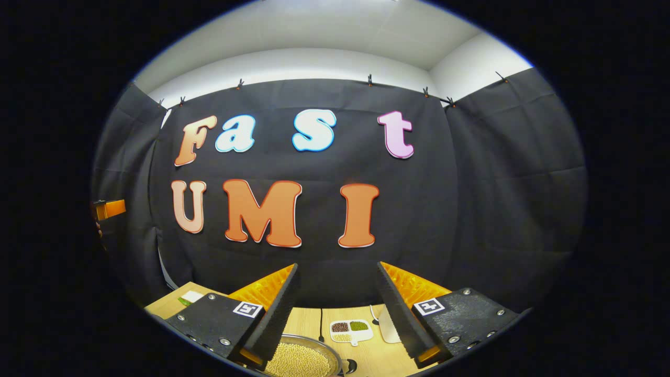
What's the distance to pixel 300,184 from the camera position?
Approximately 25.8 inches
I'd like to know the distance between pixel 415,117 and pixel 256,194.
Approximately 35.6 inches
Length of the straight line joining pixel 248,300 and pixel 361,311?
Approximately 28.5 inches
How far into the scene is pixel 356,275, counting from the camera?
Approximately 25.9 inches
